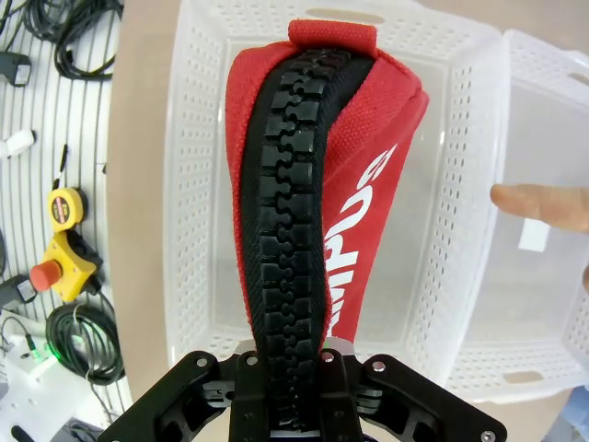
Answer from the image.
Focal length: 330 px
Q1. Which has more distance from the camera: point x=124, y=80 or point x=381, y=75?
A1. Point x=124, y=80, it's more distant.

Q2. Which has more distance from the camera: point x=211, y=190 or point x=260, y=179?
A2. Point x=211, y=190, it's more distant.

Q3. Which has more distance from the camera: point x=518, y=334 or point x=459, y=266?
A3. Point x=518, y=334, it's more distant.

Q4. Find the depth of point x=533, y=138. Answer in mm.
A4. Close to 246 mm.

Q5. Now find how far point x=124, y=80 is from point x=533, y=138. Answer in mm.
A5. I'd say 380 mm.

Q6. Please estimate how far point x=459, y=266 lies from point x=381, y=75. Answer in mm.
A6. About 179 mm apart.

